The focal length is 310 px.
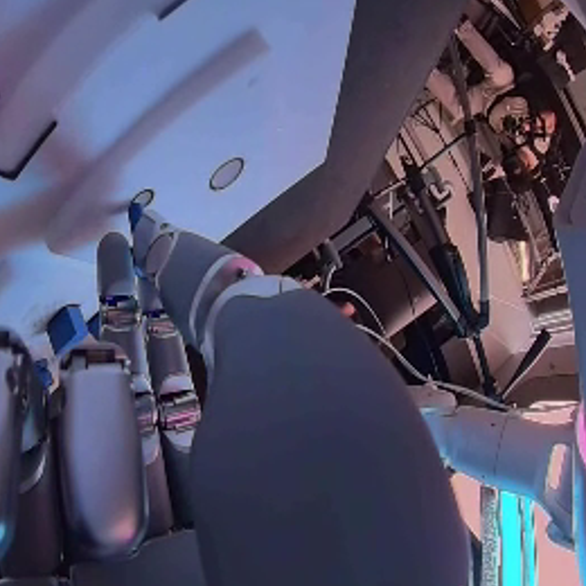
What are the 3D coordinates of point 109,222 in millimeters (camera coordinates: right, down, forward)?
(-82, -29, 121)

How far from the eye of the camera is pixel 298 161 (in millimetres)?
228

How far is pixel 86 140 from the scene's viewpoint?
84mm

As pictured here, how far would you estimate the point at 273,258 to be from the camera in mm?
490

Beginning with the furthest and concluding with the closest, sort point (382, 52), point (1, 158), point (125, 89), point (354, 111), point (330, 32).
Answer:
point (354, 111) > point (382, 52) > point (330, 32) > point (125, 89) > point (1, 158)

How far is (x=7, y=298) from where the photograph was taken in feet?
0.335

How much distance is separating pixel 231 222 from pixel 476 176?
0.638 metres

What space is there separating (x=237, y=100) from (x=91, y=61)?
74mm

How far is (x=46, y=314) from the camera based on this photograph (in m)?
0.134

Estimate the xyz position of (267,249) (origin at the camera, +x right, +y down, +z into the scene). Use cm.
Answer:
(-3.4, -4.7, 40.8)

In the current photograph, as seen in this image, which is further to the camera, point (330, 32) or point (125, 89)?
point (330, 32)

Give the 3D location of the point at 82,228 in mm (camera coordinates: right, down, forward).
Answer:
(-89, -26, 110)

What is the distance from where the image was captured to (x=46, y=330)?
0.472 ft

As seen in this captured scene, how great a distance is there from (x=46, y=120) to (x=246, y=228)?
235 millimetres

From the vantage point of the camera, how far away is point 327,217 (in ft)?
1.616

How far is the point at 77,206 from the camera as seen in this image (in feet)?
0.330

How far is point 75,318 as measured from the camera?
146 mm

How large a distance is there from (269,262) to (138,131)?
1.297 ft

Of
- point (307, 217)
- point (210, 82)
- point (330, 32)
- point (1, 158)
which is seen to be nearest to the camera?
point (1, 158)

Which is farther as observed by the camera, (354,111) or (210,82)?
(354,111)

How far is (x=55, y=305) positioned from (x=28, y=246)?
51 mm

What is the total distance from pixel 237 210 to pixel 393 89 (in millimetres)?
152

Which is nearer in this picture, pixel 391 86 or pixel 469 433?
pixel 391 86
